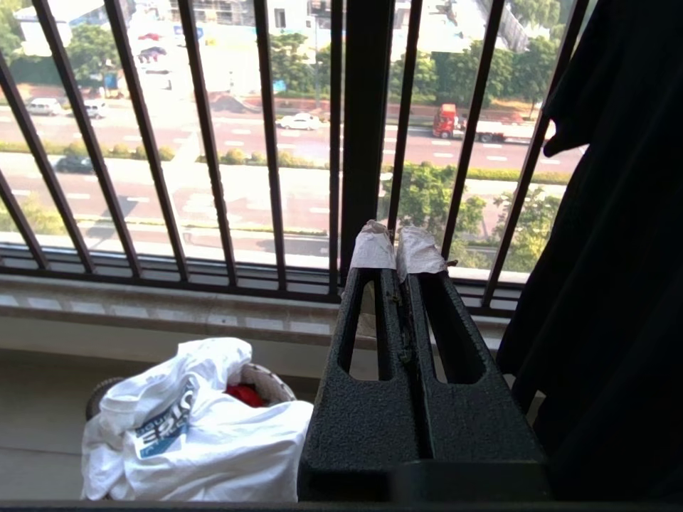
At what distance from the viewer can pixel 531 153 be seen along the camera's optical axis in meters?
0.897

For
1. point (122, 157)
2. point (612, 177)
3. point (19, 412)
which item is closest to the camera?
point (612, 177)

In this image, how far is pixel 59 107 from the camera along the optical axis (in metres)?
0.960

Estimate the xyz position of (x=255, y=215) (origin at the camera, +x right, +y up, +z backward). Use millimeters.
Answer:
(-203, 97, -1107)

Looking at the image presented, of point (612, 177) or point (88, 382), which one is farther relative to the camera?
point (88, 382)

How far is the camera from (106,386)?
900mm

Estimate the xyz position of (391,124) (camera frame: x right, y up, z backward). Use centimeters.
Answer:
(9.9, 25.8, -89.7)

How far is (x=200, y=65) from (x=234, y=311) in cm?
62.1

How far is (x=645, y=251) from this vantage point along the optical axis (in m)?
0.398

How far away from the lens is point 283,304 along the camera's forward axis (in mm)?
1237

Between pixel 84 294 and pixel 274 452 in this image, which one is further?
pixel 84 294

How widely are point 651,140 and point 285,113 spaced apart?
69.3 cm

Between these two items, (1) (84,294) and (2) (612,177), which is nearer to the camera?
(2) (612,177)

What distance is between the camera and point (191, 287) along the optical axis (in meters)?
1.245

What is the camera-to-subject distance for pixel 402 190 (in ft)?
3.276

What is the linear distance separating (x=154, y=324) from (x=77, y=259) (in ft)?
0.946

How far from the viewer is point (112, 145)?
101.1cm

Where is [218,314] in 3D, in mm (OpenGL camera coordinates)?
(-321, -153, -1218)

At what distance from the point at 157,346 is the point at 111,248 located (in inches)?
11.92

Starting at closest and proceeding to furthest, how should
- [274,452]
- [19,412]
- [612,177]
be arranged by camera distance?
[612,177]
[274,452]
[19,412]

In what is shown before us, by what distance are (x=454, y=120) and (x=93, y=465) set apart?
93.0 centimetres

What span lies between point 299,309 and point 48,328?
735 mm

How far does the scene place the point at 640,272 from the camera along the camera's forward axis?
40.7cm
